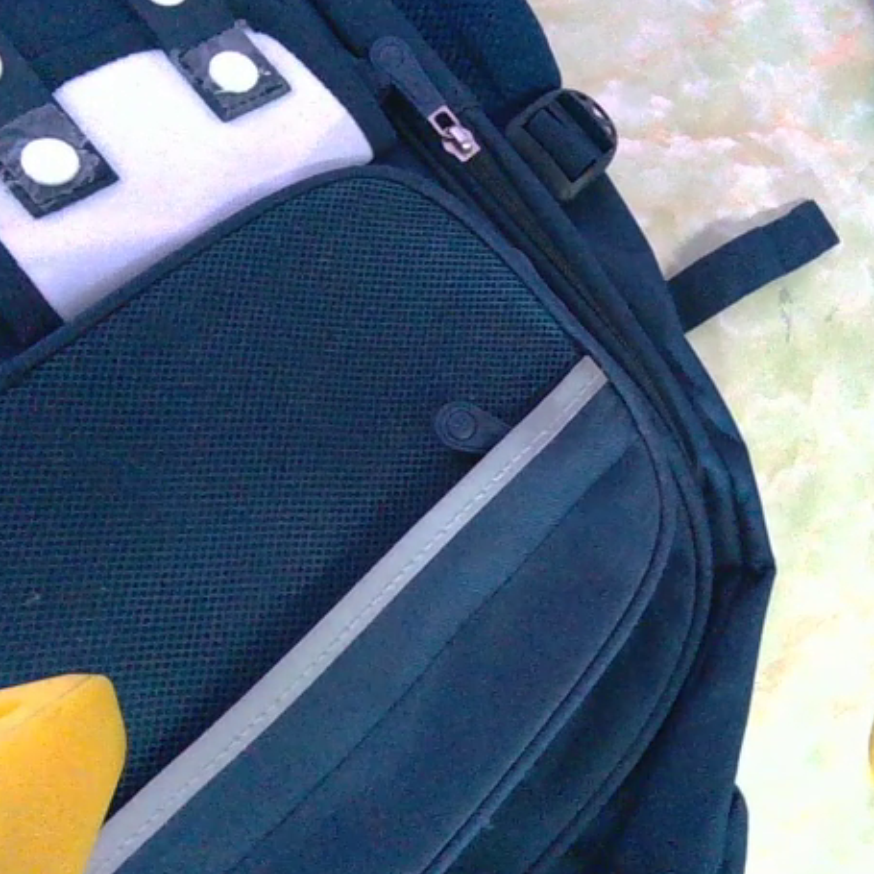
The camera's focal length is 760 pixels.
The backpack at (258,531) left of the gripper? yes
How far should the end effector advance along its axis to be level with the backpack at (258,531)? 3.3 in more.
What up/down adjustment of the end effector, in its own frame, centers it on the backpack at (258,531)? Move 1.6 in down.
